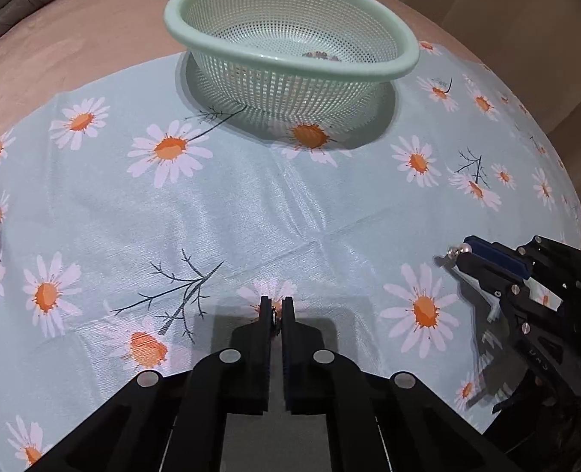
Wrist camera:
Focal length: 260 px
Operator: Ranking the pale green perforated basket at (292, 46) and the pearl at (453, 253) by distance from the camera, which comes out farther?
Robot: The pale green perforated basket is deeper.
Operator: Along the viewing direction, how far away is the daisy-print cloth at (232, 218) in inches?
Robot: It's about 6.3 in away.
Operator: How far off is point (235, 297) from whoever took this picture in inches?
Robot: That's 5.7 in.
Operator: Compare point (335, 362) with point (202, 175): which one is closer to the camera?
Robot: Point (335, 362) is nearer the lens.
Operator: Which is the more distant of point (198, 292) and point (95, 59)?
Robot: My answer is point (95, 59).
Operator: Compare the depth of point (201, 88) and point (192, 246); which is closer to the camera?
Robot: Pretty sure it's point (192, 246).
